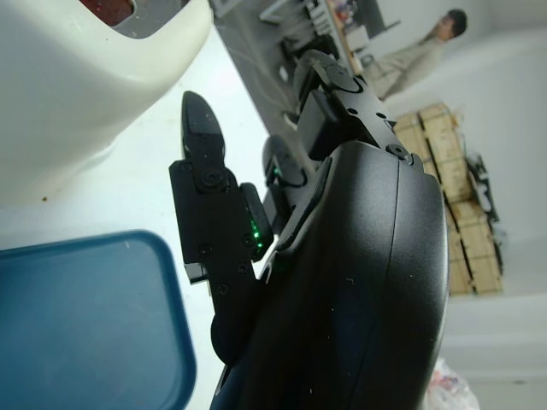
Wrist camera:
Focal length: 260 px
Q: Tell me the distance from the camera to the point at (109,15). Answer in cm. Leave out the unit.
A: 9.8
Q: Tell me the distance from the camera to the point at (501,273). Answer in cm. Leave out the unit.
A: 301.2
Q: Tell me the distance from the camera to the point at (514,67). Answer in cm. Leave out the unit.
A: 259.4
Q: Tell me the distance from the camera to the point at (174,317). Answer in cm. Leave out the unit.
A: 25.9
